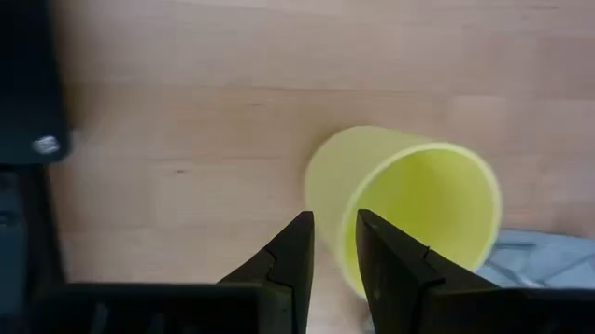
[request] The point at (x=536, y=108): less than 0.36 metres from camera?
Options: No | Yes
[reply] Yes
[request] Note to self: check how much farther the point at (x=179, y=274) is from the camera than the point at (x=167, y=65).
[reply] 0.032 metres
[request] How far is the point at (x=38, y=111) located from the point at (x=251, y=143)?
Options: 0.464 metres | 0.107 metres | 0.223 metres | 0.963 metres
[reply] 0.107 metres
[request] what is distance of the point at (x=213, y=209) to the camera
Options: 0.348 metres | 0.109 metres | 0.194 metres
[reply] 0.194 metres
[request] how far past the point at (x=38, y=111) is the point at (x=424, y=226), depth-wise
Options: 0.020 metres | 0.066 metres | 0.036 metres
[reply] 0.036 metres
